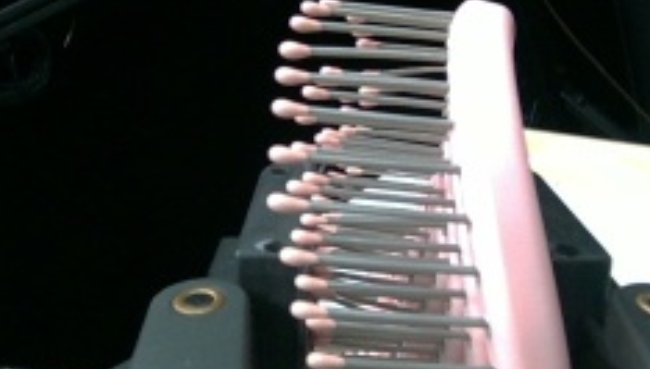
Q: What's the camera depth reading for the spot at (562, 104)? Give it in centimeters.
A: 138.4 cm
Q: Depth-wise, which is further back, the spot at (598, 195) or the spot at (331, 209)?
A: the spot at (598, 195)
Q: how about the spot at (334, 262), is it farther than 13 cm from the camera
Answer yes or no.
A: no
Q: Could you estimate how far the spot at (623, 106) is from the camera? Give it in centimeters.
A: 133.5 cm
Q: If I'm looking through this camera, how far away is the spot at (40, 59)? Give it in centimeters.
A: 94.0 cm
